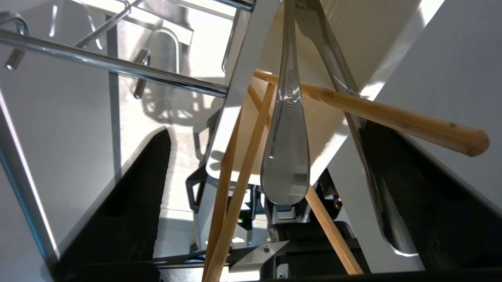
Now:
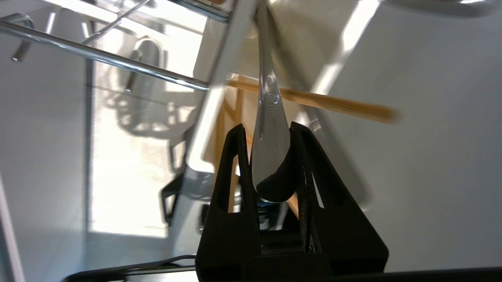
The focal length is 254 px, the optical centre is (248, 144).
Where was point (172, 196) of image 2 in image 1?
[198, 184]
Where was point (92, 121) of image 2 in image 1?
[119, 109]
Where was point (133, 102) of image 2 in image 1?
[157, 90]
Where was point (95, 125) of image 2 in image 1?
[121, 112]
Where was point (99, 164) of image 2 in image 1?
[127, 150]
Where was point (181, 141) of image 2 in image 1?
[206, 127]
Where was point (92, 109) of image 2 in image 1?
[118, 97]
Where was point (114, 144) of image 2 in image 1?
[141, 131]
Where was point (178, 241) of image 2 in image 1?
[205, 228]
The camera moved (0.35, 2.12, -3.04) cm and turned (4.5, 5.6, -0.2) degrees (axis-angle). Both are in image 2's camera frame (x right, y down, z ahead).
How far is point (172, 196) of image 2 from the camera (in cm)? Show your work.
Match in image 1: (198, 184)
Lens distortion: small
Corrected for the turn = (198, 184) rotated by (-4.5, -5.6, 0.2) degrees = (170, 206)
Shift in y = 206 - 196 = 10 px
Pixels from centre = 206 - 144 = 62 px
Depth = (focal length * move down - pixels from centre * move ahead) / shift = (254 * 2.12 - 62 * (-3.04)) / 10 = (538.48 - (-188.48)) / 10 = 726.96 / 10 = 72.7 cm
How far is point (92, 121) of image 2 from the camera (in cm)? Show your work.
Match in image 1: (119, 109)
Lens distortion: small
Corrected for the turn = (119, 109) rotated by (-4.5, -5.6, 0.2) degrees = (87, 127)
Shift in y = 127 - 121 = 6 px, too small to triangulate
Depth by eye ~ 78.3 cm
